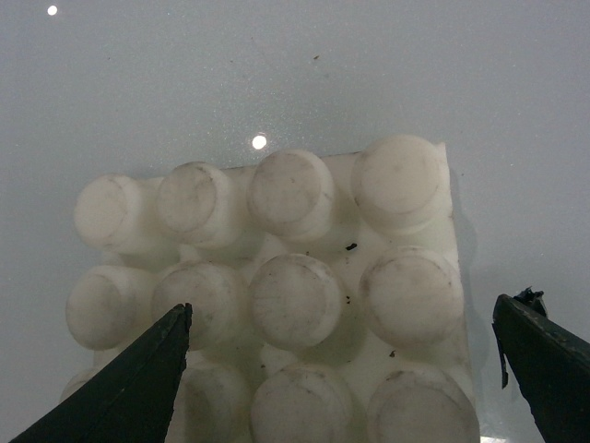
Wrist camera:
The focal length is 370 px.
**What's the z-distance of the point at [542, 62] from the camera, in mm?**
Approximately 128 millimeters.

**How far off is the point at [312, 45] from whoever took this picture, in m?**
Estimated at 0.154 meters.

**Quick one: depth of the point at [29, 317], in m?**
About 0.165 meters from the camera.

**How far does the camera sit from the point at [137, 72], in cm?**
Approximately 17.7 centimeters.

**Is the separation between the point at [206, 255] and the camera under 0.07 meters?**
no

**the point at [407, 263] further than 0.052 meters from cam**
yes

